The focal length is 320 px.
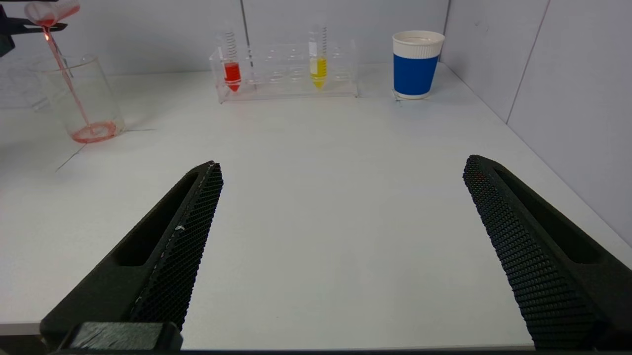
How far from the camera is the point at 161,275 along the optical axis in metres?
0.077

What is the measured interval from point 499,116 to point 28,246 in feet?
1.911

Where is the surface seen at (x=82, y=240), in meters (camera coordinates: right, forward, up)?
(-0.224, 0.303, -0.056)

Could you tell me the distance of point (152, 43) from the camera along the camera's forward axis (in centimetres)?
66.1

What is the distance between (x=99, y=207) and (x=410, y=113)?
0.421 m

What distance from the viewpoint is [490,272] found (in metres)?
0.254

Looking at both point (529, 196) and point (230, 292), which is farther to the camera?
point (230, 292)

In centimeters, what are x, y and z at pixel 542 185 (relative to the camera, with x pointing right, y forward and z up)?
(23.9, 33.9, -0.4)

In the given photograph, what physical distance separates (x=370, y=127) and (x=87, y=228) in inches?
13.96

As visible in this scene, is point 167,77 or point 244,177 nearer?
point 244,177

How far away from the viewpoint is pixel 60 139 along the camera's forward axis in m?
0.468

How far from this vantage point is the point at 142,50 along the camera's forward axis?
2.198 ft

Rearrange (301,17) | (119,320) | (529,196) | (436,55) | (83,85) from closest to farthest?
(119,320) → (529,196) → (83,85) → (436,55) → (301,17)

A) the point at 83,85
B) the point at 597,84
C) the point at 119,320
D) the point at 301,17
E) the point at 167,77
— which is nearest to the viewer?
the point at 119,320

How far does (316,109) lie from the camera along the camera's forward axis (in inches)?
20.15

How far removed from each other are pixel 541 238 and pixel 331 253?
20.6 cm

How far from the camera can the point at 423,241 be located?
283 millimetres

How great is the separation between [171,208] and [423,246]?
231 mm

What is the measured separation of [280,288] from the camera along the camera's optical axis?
25.1 cm

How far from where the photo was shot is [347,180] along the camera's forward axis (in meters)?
0.359

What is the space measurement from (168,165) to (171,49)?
1.279 ft

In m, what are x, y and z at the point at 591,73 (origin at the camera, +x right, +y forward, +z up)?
(0.261, 0.305, 0.103)

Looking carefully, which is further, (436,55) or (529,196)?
(436,55)
